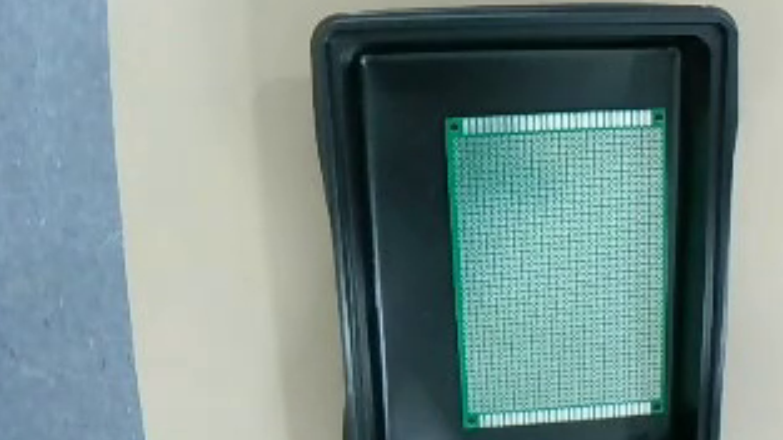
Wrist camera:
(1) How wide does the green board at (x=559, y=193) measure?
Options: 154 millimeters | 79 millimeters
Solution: 79 millimeters
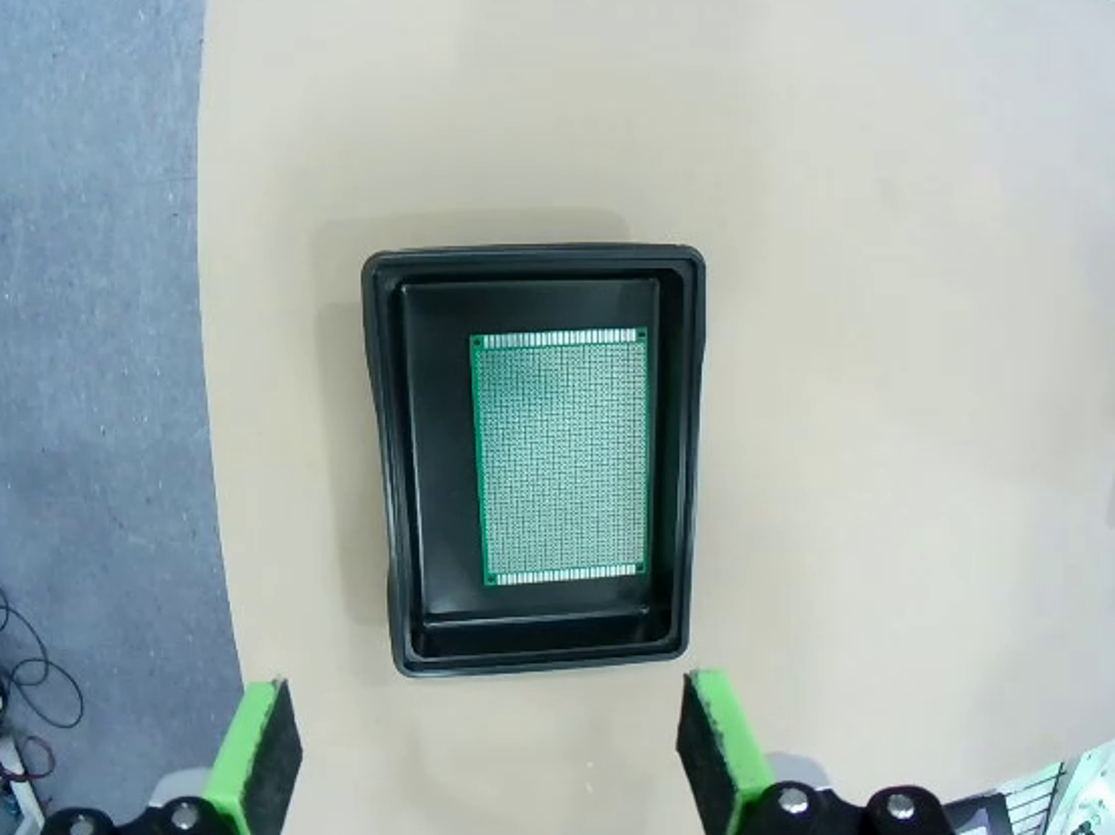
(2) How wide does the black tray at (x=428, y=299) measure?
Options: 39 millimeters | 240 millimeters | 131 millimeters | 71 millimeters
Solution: 131 millimeters
